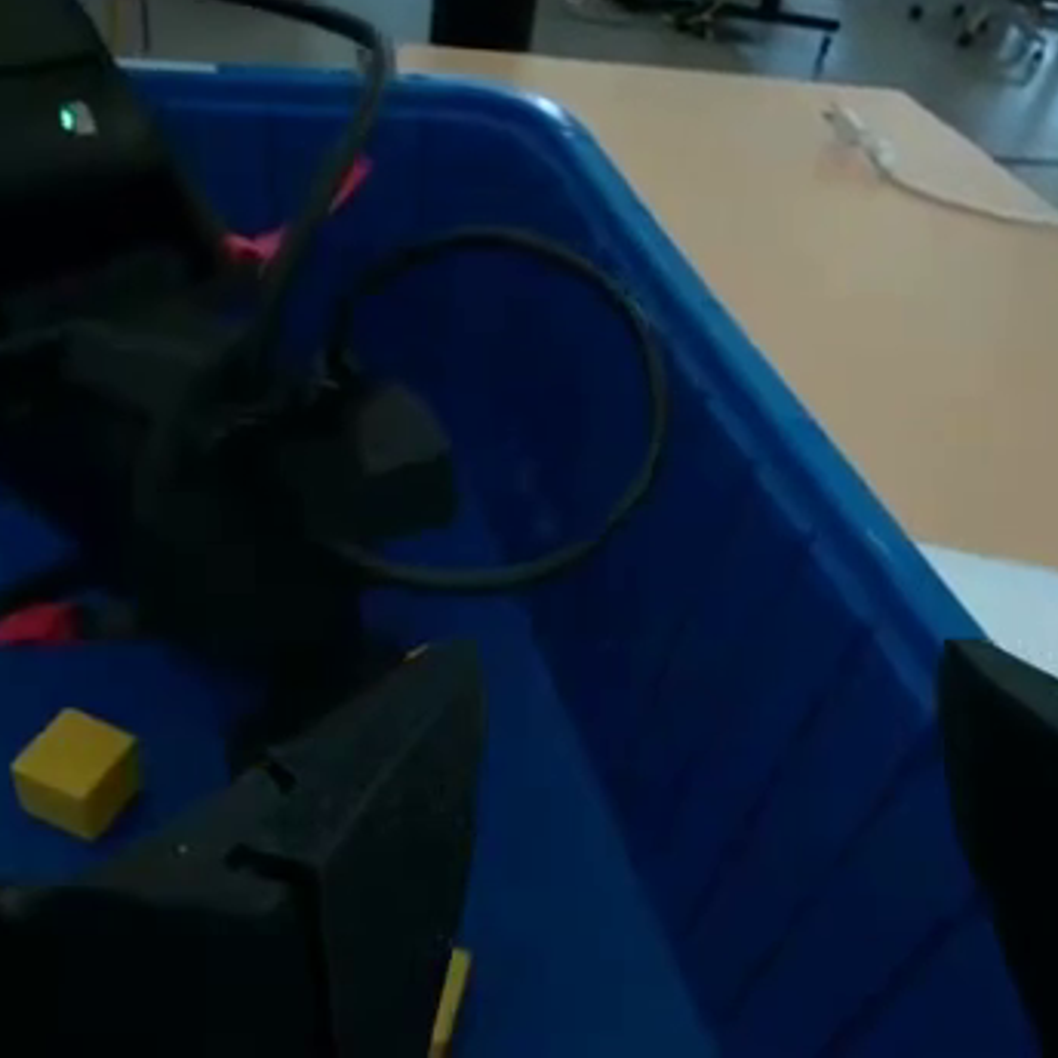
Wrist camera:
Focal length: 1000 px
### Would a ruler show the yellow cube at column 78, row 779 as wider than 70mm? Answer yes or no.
no

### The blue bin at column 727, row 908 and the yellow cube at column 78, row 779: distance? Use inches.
9.1in

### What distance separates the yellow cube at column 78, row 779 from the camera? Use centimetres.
35.2cm

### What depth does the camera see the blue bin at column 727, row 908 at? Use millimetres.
333mm

